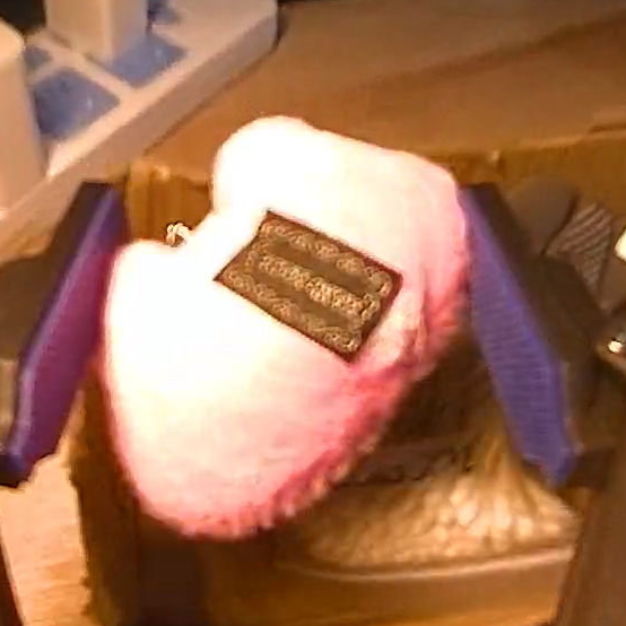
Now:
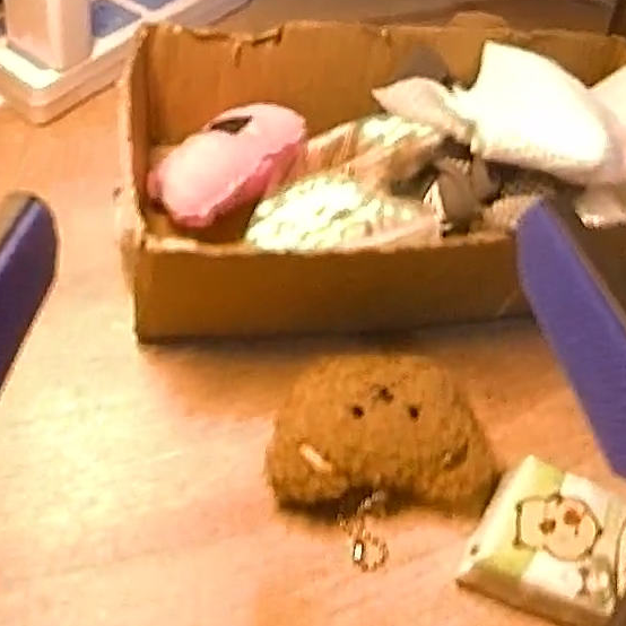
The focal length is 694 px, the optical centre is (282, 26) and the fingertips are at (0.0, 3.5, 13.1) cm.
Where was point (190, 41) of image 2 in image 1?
[180, 191]
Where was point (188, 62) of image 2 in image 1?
[180, 216]
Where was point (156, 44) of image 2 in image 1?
[131, 198]
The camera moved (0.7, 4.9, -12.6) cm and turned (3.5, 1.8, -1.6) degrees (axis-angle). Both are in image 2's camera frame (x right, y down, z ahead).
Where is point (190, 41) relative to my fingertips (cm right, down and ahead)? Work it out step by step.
Same point in image 1: (180, 191)
Lens distortion: small
Corrected for the turn = (180, 191) rotated by (-3.5, -1.8, 1.6) degrees = (150, 234)
Disparity in y = 234 − 41 = 193 px
Pixels from centre = 234 − 26 = 208 px
Depth = (focal length × move down − pixels from centre × move ahead) / disparity = (694 × 4.9 − 208 × (-12.6)) / 193 = (3400.6 − (-2620.8)) / 193 = 6021.4 / 193 = 31.2 cm
Right of the camera = (x − centre x) × depth / focal length = (190 − 282) × 31.2 / 694 = -4.1 cm
Down from the camera = (y − centre y) × depth / focal length = (41 − 26) × 31.2 / 694 = 0.7 cm
Offset = (right, down, depth) − fingertips = (-4.1, 0.7, 31.2) − (0.0, 3.5, 13.1) = (-4.1, -2.8, 18.1) cm
Between the fingers? no
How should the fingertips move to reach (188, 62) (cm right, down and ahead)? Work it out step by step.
Same point in image 1: (180, 216)
Lens distortion: small
Corrected for the turn = (180, 216) rotated by (-3.5, -1.8, 1.6) degrees = (149, 260)
Disparity in y = 260 − 62 = 198 px
Pixels from centre = 260 − 26 = 234 px
Depth = (focal length × move down − pixels from centre × move ahead) / disparity = (694 × 4.9 − 234 × (-12.6)) / 198 = (3400.6 − (-2948.4)) / 198 = 6349 / 198 = 32.1 cm
Right of the camera = (x − centre x) × depth / focal length = (188 − 282) × 32.1 / 694 = -4.3 cm
Down from the camera = (y − centre y) × depth / focal length = (62 − 26) × 32.1 / 694 = 1.7 cm
Offset = (right, down, depth) − fingertips = (-4.3, 1.7, 32.1) − (0.0, 3.5, 13.1) = (-4.3, -1.8, 19.0) cm
Between the fingers? no
